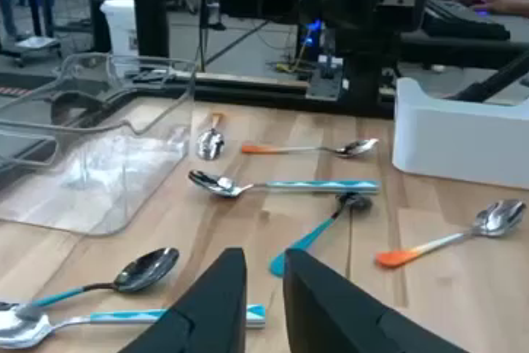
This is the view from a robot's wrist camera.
**Question:** How much do the fingers need to go left or right to get in line with the spoon seen at (x=499, y=219)?
Options: right 24 centimetres | left 24 centimetres
**Answer:** right 24 centimetres

**Question:** sideways move needed to align with the teal handle seen at (x=321, y=229)?
Options: left 8 centimetres | right 8 centimetres
**Answer:** right 8 centimetres

**Question:** Along the gripper's pointing direction, how far is the fingertip plane from the teal handle seen at (x=321, y=229)?
Options: 60 centimetres | 15 centimetres | 30 centimetres
**Answer:** 30 centimetres

**Question:** how far is the spoon seen at (x=499, y=219) in front of gripper along the direction its pointing
Options: 30 centimetres | 19 centimetres
**Answer:** 30 centimetres

